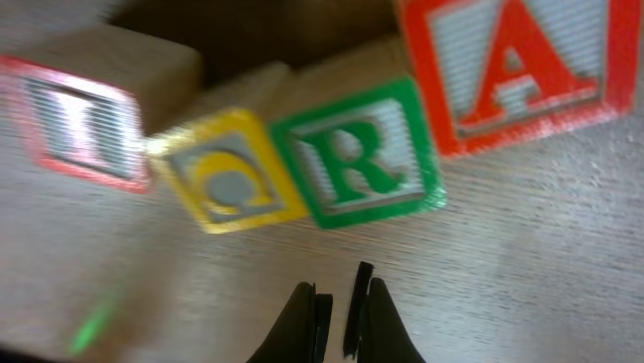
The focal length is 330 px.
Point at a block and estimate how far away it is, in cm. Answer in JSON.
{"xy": [102, 81], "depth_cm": 6.8}
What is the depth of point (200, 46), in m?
0.089
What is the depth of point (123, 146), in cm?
7.6
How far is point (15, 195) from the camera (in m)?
0.141
